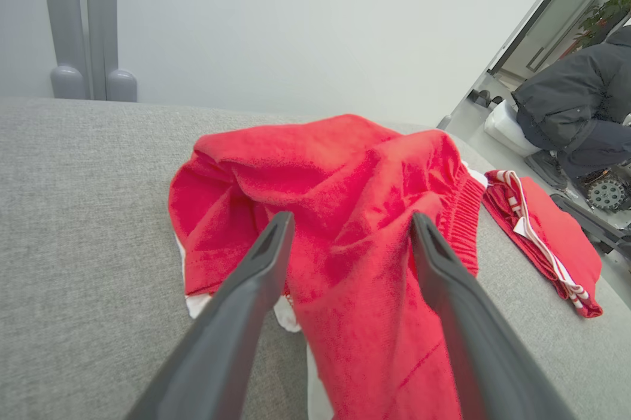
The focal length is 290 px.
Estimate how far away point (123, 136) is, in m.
0.20
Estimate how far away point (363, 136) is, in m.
0.14
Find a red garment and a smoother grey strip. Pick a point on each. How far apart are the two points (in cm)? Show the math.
Red garment: at (540, 228), depth ~ 35.2 cm
Smoother grey strip: at (69, 73), depth ~ 40.8 cm
Difference across the image ~ 67.8 cm
Depth difference = 40.8 - 35.2 = 5.6 cm
Straight-line distance = sqrt(difference across the image**2 + depth difference**2) = sqrt(67.8**2 + 5.6**2) = 68.0 cm
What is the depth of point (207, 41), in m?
0.47
